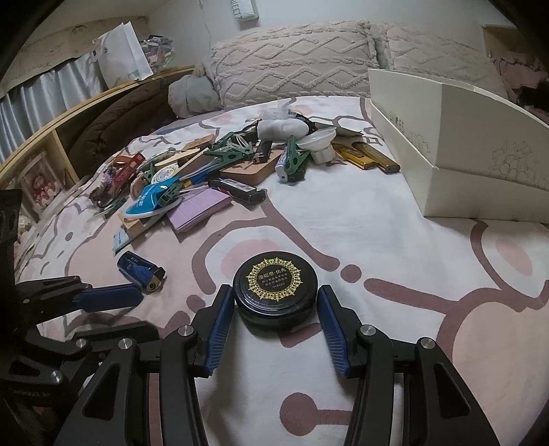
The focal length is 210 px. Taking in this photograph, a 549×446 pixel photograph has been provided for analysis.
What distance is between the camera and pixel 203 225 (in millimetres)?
199

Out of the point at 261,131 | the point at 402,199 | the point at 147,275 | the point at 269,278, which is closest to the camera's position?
the point at 269,278

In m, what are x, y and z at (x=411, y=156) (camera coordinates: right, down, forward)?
(0.133, -0.079, 0.168)

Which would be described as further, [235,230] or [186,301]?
[235,230]

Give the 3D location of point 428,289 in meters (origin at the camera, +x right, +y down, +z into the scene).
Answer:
(0.093, 0.033, 0.103)

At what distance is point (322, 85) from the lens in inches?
24.34

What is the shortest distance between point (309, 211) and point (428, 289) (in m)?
0.12

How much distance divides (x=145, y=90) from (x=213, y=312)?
1061mm

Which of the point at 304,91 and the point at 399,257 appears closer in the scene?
the point at 399,257

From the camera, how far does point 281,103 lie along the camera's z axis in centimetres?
43.9

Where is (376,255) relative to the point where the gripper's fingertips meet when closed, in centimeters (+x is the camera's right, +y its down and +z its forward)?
(6.7, -2.4, 0.4)

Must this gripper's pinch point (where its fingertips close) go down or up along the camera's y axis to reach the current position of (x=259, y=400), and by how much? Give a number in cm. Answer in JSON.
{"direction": "down", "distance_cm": 4.2}

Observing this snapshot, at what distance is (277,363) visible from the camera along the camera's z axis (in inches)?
3.66

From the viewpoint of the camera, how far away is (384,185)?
190mm

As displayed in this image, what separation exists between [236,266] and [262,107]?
1.491 ft

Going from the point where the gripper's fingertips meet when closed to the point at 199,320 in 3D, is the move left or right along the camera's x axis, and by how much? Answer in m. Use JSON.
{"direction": "left", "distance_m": 0.035}

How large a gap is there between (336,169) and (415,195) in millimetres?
95

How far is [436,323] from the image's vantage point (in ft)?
0.28

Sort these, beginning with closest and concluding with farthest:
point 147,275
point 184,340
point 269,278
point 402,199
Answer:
point 184,340 → point 269,278 → point 147,275 → point 402,199

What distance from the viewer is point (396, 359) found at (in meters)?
0.06

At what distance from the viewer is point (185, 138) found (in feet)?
1.66

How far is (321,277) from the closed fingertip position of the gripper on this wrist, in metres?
0.03

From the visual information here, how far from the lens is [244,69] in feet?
2.05

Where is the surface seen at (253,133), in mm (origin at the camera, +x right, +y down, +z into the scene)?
(-40, -178, 335)

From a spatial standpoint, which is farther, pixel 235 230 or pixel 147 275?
pixel 235 230

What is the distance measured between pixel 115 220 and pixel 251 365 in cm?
31.2
